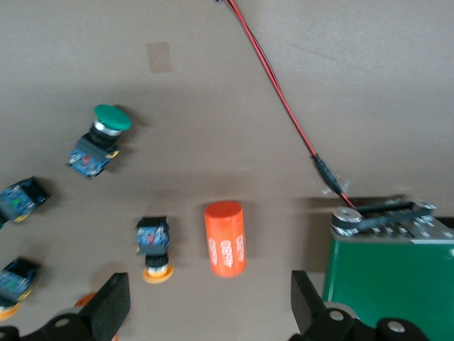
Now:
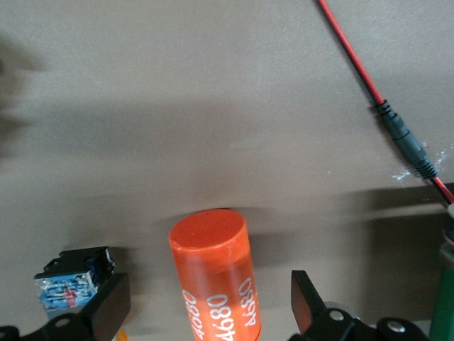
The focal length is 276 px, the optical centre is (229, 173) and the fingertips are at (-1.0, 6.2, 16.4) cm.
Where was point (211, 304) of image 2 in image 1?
[222, 246]
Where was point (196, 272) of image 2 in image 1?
[216, 229]
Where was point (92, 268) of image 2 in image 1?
[163, 225]
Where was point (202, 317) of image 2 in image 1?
[217, 252]
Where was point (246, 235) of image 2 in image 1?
[242, 214]
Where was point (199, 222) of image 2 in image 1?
[218, 206]
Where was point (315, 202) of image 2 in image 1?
[279, 201]
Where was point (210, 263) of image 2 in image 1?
[224, 225]
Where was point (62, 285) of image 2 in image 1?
[148, 233]
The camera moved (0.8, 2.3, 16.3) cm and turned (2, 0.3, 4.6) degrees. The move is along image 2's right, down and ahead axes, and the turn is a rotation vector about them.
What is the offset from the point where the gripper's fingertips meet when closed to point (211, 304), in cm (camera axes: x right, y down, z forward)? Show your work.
Match in image 1: (222, 246)
Lens distortion: small
Corrected for the turn = (222, 246) rotated by (-2, -0.3, -4.6) degrees = (227, 257)
Parallax in y = 257 - 304 = -47 px
Pixels from centre = 257 - 173 = 84 px
Depth = (focal length × move down - pixels from centre × move ahead) / parallax = (276 × 2.3 - 84 × 16.3) / (-47) = (634.8 - 1369.2) / (-47) = -734.4 / (-47) = 15.6 cm
Right of the camera = (x - centre x) × depth / focal length = (211 - 229) × 15.6 / 276 = -1.0 cm
Down from the camera = (y - centre y) × depth / focal length = (304 - 173) × 15.6 / 276 = 7.4 cm
Offset = (right, down, depth) - fingertips = (-1.0, 7.4, 15.6) - (-1.0, 6.2, 16.4) = (0.0, 1.2, -0.8) cm
Would the fingertips close on that exact spot? maybe
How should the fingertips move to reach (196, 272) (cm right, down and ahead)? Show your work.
Match in image 1: (216, 229)
Lens distortion: small
Corrected for the turn = (216, 229) rotated by (-2, -0.3, -4.6) degrees = (219, 240)
Parallax in y = 240 - 272 = -32 px
Pixels from centre = 240 - 173 = 67 px
Depth = (focal length × move down - pixels from centre × move ahead) / parallax = (276 × 2.3 - 67 × 16.3) / (-32) = (634.8 - 1092.1) / (-32) = -457.3 / (-32) = 14.3 cm
Right of the camera = (x - centre x) × depth / focal length = (196 - 229) × 14.3 / 276 = -1.7 cm
Down from the camera = (y - centre y) × depth / focal length = (272 - 173) × 14.3 / 276 = 5.1 cm
Offset = (right, down, depth) - fingertips = (-1.7, 5.1, 14.3) - (-1.0, 6.2, 16.4) = (-0.7, -1.1, -2.1) cm
Would the fingertips close on that exact spot? maybe
